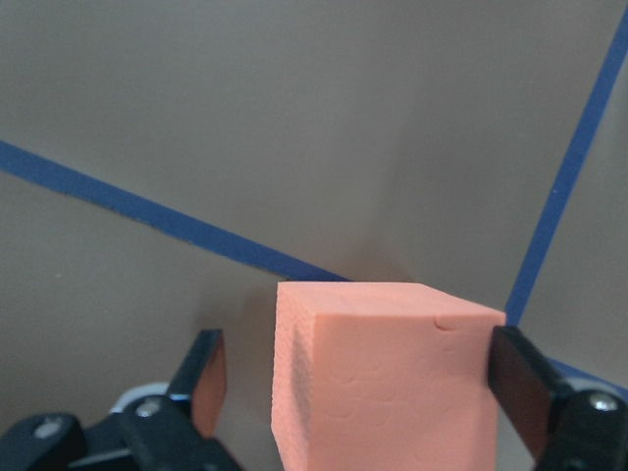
**Question:** Does the spot at pixel column 437, row 264 sit beyond the 30 centimeters mark from the camera? Answer yes or no.
**Answer:** No

**Question:** the spot at pixel column 43, row 325 further from lens than the spot at pixel column 371, row 34
Answer yes or no.
**Answer:** No

**Question:** Quick sanity check: the spot at pixel column 225, row 153 more than 9 centimeters out from the camera? Answer yes or no.
**Answer:** Yes

**Question:** Is the spot at pixel column 20, row 390 nearer the camera than the spot at pixel column 539, row 170, or is it the reverse?
**Answer:** The spot at pixel column 20, row 390

**Question:** Can you measure the spot at pixel column 225, row 153 to the spot at pixel column 437, row 264?
**Answer:** 10.5 centimeters

